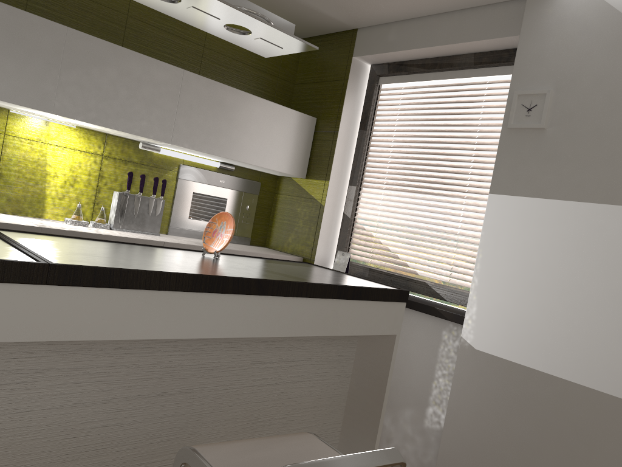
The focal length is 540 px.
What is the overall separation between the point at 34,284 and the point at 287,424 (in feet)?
4.19

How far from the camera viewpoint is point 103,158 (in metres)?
3.17

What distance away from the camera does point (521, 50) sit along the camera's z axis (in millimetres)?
2626

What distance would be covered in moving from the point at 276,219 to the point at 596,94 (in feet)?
7.54

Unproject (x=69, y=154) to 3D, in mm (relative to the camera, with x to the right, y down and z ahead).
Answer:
(-1363, -447, 3040)

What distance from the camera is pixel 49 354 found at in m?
1.55

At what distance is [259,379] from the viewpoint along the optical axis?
2.09 m

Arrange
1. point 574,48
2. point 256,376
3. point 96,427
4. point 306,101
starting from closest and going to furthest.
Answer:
point 96,427, point 256,376, point 574,48, point 306,101

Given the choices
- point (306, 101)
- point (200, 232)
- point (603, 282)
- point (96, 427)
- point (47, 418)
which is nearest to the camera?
point (47, 418)

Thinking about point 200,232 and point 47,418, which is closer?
point 47,418

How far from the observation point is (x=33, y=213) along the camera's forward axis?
296cm

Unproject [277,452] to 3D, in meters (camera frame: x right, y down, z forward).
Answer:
(-0.09, 0.57, 1.41)

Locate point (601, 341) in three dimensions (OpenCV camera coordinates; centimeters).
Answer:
(119, 44, 222)

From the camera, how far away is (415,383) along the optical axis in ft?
9.76

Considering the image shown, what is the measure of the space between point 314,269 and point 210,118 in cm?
126

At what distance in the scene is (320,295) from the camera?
1956 mm

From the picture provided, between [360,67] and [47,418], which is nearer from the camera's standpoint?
[47,418]

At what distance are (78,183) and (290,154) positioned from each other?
4.44 feet

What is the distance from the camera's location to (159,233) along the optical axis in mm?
3478

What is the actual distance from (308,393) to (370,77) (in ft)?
7.50

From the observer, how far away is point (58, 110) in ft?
8.72

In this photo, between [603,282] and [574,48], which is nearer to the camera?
[603,282]

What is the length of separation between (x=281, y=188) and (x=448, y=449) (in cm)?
214
